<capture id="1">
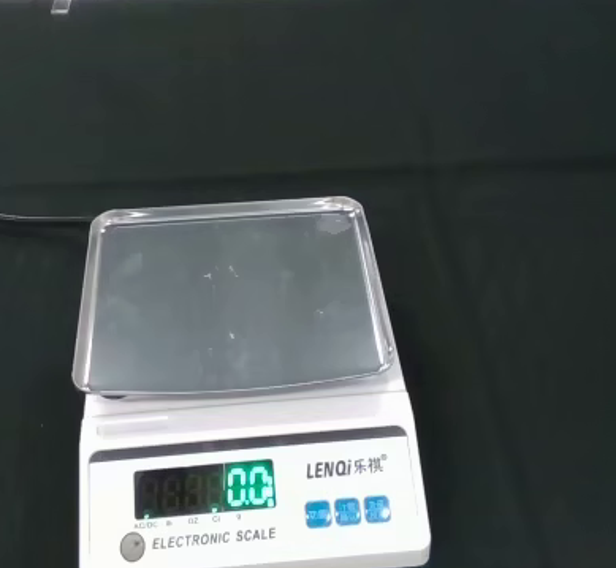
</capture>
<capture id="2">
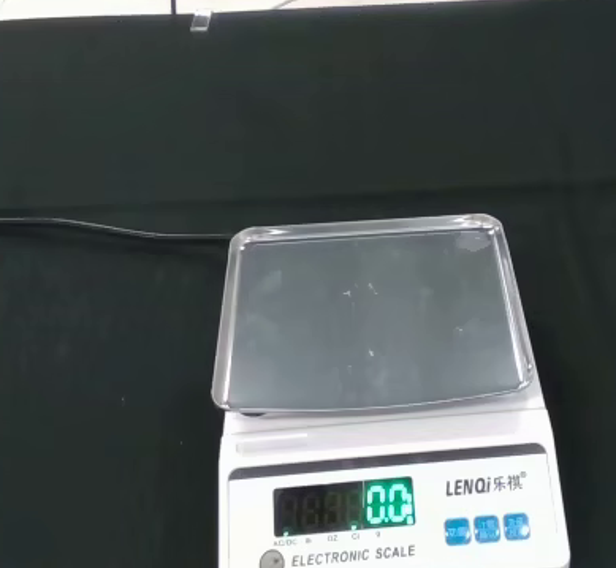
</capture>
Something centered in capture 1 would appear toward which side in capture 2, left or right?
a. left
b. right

b

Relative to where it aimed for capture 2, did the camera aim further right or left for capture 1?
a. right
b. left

a

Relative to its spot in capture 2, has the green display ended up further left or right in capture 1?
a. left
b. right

a

